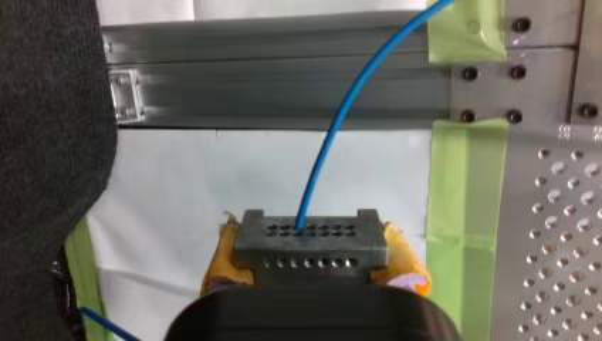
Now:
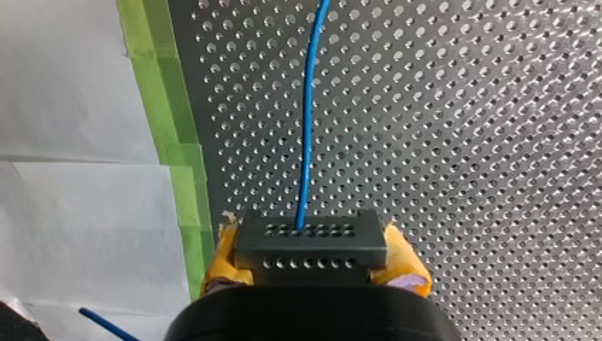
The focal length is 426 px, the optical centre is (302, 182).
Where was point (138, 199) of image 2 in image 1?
out of view
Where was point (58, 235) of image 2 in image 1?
out of view
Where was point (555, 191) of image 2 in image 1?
out of view
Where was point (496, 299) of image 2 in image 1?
out of view
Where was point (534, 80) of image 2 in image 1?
out of view
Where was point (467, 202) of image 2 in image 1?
out of view
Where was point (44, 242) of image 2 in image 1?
out of view
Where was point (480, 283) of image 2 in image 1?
out of view
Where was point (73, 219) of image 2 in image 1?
out of view
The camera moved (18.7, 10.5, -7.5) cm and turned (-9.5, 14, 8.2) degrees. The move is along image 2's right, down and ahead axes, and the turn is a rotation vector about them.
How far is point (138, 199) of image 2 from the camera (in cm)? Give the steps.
Match in image 1: out of view, so can't triangulate
Estimated depth ~ 51.5 cm
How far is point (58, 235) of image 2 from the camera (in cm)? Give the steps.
Match in image 1: out of view, so can't triangulate
Estimated depth ~ 56.2 cm
